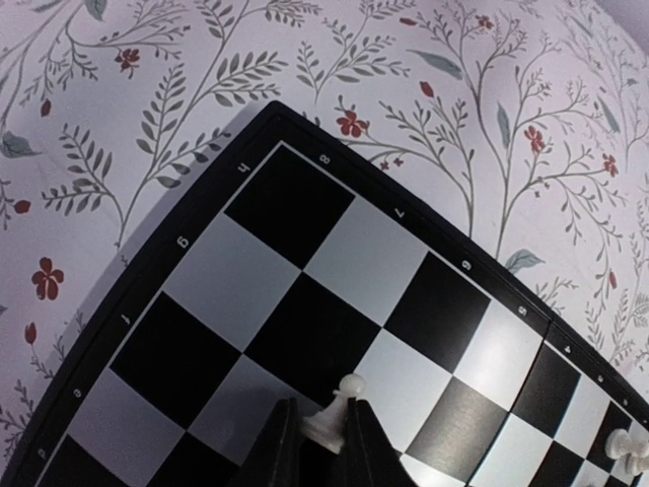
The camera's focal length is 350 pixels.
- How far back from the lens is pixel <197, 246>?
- Pixel <197, 246> lies at roughly 0.104 m from the camera.
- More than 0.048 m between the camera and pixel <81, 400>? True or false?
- true
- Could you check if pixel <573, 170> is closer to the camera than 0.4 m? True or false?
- true
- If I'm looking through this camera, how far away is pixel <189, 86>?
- The camera is separated from pixel <189, 86> by 0.135 m.
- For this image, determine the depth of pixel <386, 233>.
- Along the camera's viewing axis, pixel <386, 233> is 0.115 m out.
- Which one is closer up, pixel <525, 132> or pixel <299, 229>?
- Comparing pixel <525, 132> and pixel <299, 229>, the smaller distance from the camera belongs to pixel <299, 229>.
